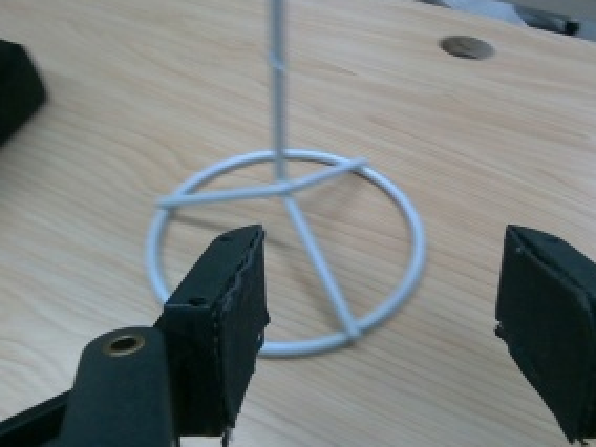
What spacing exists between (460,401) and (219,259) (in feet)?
0.421

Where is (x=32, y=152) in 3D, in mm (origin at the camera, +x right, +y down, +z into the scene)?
(-157, -42, 288)

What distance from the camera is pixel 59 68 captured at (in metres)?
0.365

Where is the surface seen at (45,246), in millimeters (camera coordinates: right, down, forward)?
(-121, 11, 233)

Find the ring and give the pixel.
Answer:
(382, 313)

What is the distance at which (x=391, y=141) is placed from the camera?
0.292m

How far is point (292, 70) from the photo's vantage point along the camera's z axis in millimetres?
363

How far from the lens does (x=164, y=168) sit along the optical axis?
0.275m

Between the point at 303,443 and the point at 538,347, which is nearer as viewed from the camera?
the point at 538,347

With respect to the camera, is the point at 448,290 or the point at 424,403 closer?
the point at 424,403

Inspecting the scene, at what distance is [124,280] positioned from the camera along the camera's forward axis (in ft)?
0.711

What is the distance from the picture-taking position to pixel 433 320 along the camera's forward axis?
19.5 cm

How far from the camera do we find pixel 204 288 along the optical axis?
0.251ft

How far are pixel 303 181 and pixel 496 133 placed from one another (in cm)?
15.8

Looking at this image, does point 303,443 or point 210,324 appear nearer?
point 210,324

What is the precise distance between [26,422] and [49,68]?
0.365m

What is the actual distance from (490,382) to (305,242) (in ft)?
0.317

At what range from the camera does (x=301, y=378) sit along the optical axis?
0.179 meters
